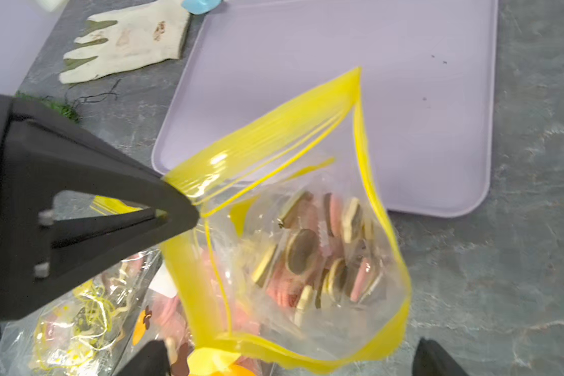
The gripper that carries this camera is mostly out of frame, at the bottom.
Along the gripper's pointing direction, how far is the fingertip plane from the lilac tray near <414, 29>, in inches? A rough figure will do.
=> 14in.
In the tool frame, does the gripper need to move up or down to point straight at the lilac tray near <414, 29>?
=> Go up.
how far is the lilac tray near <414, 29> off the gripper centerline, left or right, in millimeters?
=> 142mm to the right, more or less.
